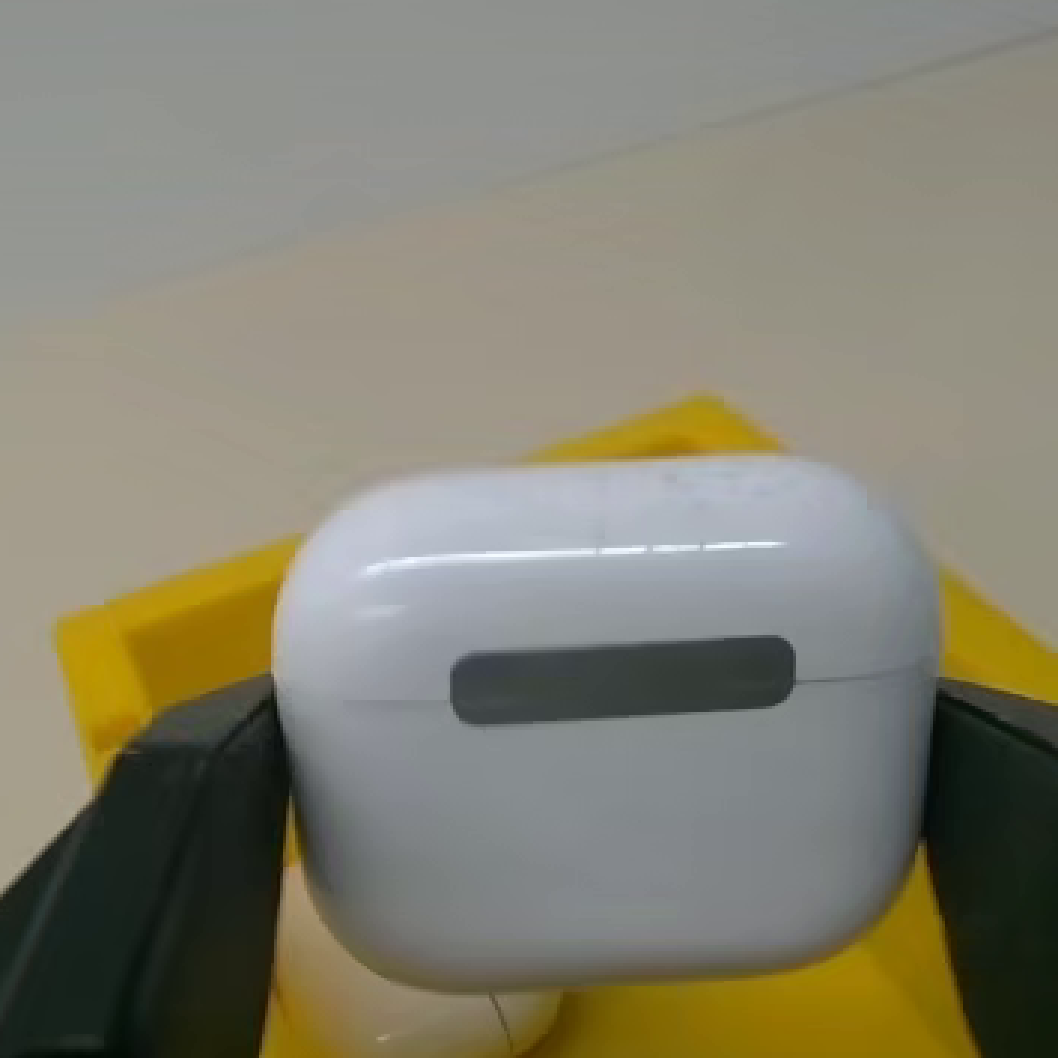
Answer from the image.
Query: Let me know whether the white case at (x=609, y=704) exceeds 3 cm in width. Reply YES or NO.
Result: YES
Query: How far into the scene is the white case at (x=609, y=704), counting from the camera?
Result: 8.8 cm or so.
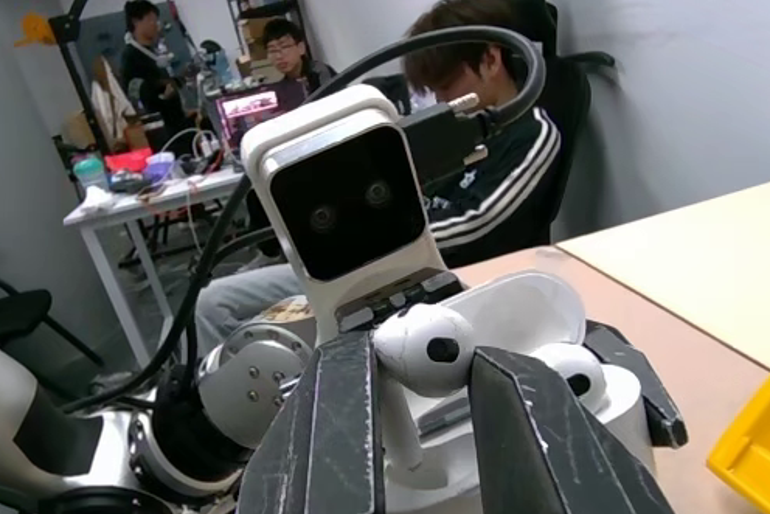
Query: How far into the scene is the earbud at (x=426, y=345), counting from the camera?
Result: 9.6 cm or so.
